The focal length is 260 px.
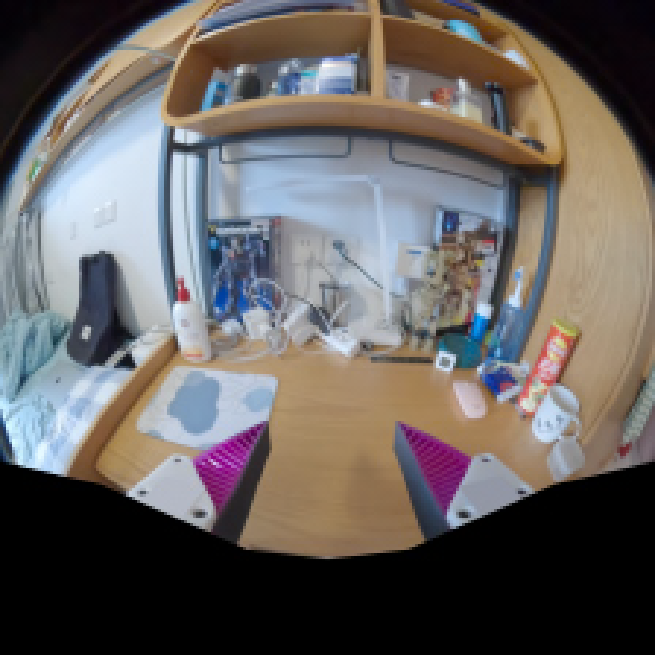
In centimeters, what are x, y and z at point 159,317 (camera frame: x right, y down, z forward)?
(-66.6, -3.7, 85.0)

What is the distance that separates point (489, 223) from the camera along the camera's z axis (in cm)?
53.3

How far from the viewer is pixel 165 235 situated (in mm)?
467

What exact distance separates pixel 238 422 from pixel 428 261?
0.519 metres

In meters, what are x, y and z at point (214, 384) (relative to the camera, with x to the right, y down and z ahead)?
(-0.241, 0.123, 0.499)

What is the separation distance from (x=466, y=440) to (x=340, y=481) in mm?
239

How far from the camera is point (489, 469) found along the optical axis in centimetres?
8.1

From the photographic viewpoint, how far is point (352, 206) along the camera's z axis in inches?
24.70

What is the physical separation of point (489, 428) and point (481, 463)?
41.8 cm

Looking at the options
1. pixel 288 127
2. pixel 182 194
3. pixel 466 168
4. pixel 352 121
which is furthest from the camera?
pixel 182 194

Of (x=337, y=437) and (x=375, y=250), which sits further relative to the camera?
(x=375, y=250)

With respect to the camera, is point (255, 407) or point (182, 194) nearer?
point (255, 407)

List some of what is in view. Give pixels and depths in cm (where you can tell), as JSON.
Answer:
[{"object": "white mug", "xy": [557, 419]}, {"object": "white bottle", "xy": [191, 323], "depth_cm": 51.0}, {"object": "bare wooden desk", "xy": [328, 410], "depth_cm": 45.5}, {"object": "orange box", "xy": [551, 364]}, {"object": "light grey mouse mat", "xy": [206, 404], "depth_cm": 44.4}]

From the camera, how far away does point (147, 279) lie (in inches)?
30.63

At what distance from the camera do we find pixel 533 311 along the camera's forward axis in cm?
47.9

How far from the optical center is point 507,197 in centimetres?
53.1

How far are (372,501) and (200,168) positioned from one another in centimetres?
84.5

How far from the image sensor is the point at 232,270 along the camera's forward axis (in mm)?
648
